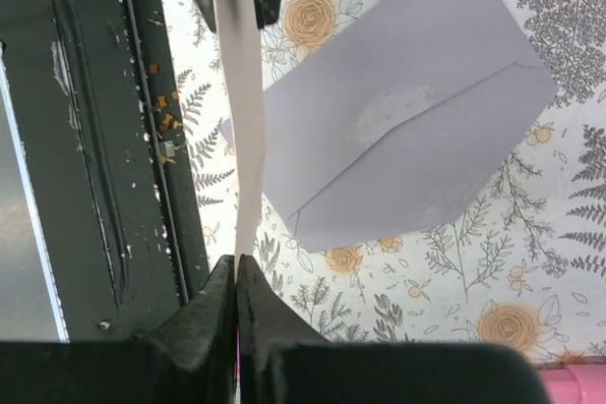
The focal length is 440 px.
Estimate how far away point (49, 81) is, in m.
0.380
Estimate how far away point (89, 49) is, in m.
0.371
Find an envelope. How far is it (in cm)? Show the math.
Location: (402, 113)
Edges: (282, 214), (521, 31)
Apparent size = √((521 − 282)² + (214 − 31)²) = 301 px
Physical size ≈ 21.8 cm
Distance from the camera = focal length × physical size / apparent size = 440 × 21.8 / 301 = 31.9 cm
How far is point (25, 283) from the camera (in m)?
0.419
